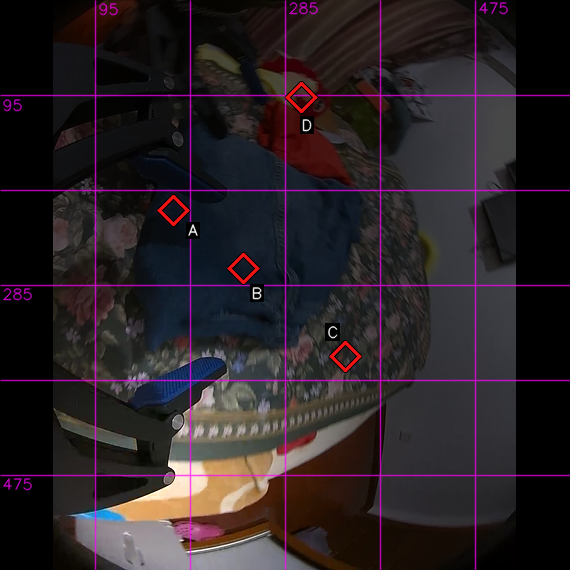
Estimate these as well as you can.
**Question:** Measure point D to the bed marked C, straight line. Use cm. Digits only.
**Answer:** 77.9

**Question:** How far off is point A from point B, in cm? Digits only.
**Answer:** 8.2

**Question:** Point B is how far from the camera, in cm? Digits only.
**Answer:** 19.9

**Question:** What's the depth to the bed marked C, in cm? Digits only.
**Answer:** 39.2

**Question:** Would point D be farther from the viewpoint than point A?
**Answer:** yes

